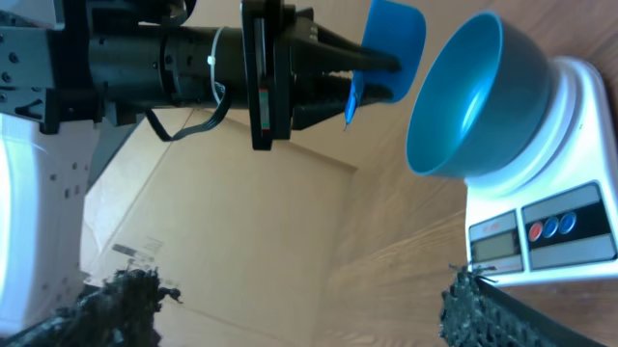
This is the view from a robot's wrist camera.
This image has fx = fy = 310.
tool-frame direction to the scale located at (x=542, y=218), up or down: down
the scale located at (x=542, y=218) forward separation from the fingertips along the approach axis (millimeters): 148
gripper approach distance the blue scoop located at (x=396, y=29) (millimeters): 166
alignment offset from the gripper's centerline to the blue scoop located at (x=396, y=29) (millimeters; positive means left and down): [-61, -72]
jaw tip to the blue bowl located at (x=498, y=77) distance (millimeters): 232
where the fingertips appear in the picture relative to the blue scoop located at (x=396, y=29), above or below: below
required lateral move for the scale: right
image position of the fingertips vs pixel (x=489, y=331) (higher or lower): higher
